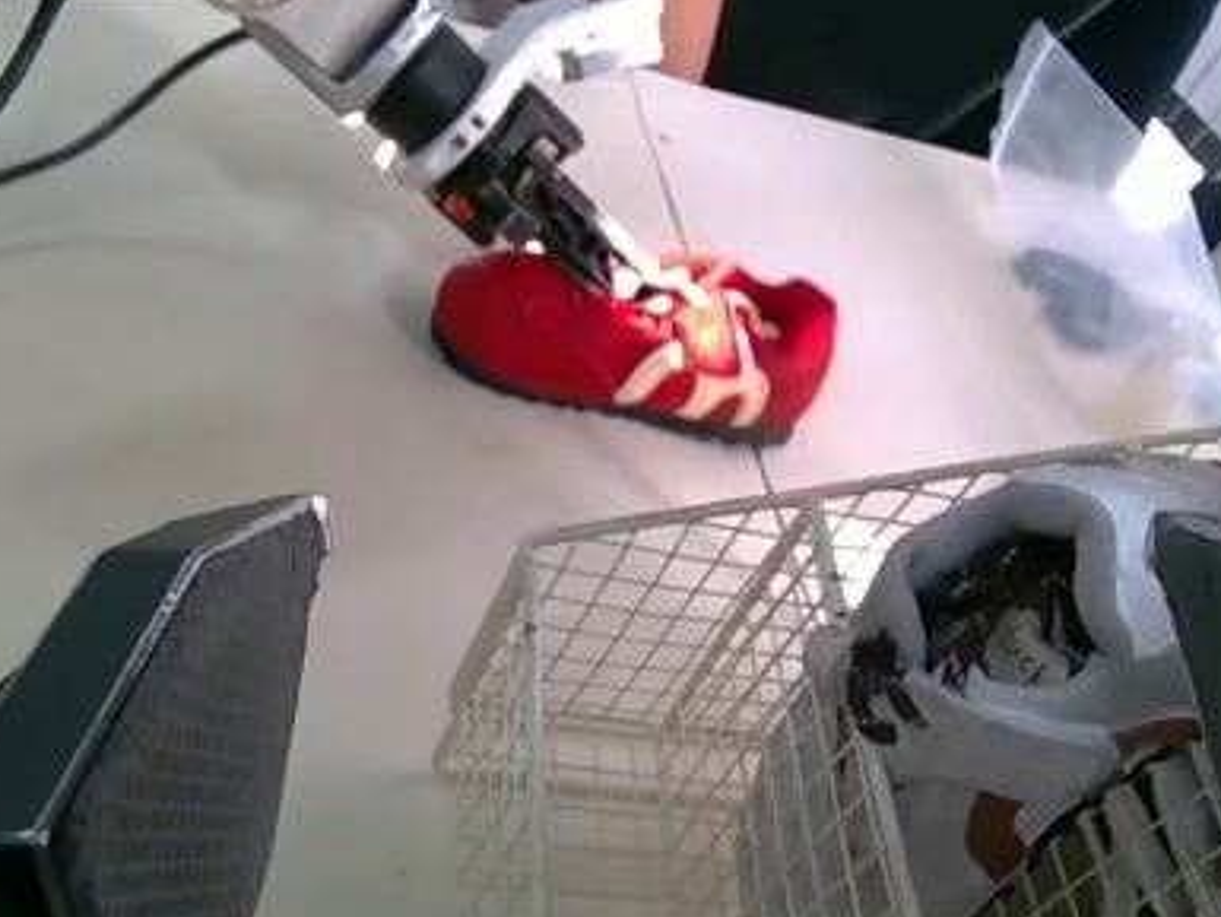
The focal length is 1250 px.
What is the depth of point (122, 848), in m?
0.065
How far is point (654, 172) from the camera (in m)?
0.662
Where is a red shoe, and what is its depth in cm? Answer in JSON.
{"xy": [718, 353], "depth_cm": 49.6}
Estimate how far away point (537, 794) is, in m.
0.273
